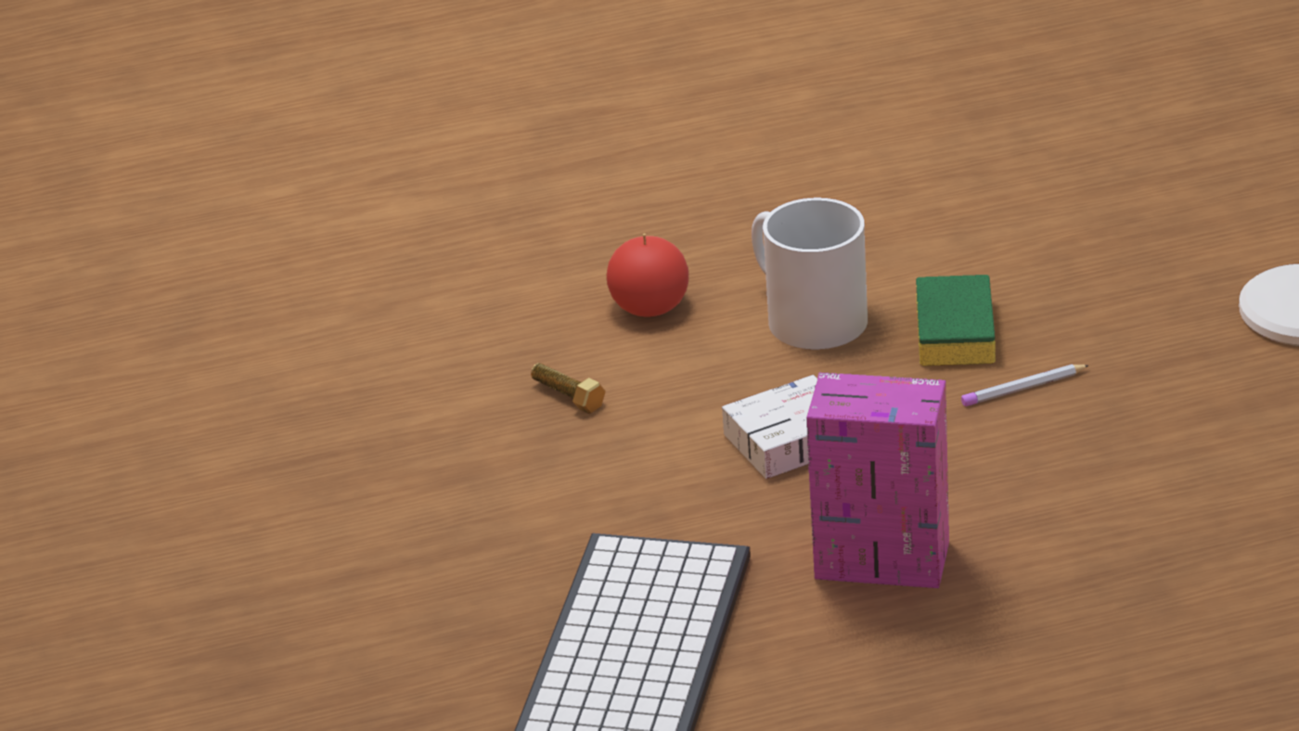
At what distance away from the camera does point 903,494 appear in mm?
2533

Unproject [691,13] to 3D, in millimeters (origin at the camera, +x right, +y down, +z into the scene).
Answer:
(43, -362, 3390)

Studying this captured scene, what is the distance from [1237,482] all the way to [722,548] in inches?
16.68

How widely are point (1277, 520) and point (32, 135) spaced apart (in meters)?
1.336

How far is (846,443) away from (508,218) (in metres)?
0.661

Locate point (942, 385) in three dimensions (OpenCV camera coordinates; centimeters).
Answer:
(22.5, 1.5, 253.3)

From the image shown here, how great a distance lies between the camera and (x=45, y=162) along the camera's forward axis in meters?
3.227

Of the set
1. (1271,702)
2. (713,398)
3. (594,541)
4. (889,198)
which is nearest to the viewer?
(1271,702)

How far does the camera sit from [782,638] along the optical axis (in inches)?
100.03

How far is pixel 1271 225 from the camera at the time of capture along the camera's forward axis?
9.776 ft

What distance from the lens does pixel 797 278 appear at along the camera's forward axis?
111.38 inches

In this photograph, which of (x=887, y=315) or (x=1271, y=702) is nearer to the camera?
(x=1271, y=702)

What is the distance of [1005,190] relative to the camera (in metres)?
3.061

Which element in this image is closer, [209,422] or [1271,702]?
[1271,702]

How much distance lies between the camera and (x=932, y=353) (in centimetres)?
282.4

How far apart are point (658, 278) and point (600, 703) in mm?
534

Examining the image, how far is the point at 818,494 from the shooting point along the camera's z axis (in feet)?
8.367

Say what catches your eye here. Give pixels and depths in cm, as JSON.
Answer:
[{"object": "box", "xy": [772, 427], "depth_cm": 272.3}, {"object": "keyboard", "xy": [636, 636], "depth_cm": 252.8}]
